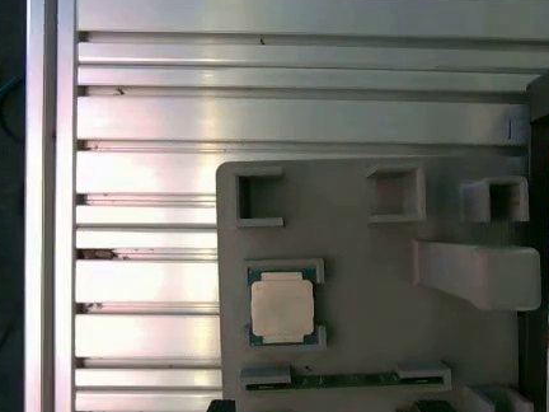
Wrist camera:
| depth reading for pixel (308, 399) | 0.357 m |
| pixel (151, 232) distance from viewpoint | 0.370 m |
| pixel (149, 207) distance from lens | 0.371 m |
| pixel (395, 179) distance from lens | 0.360 m |
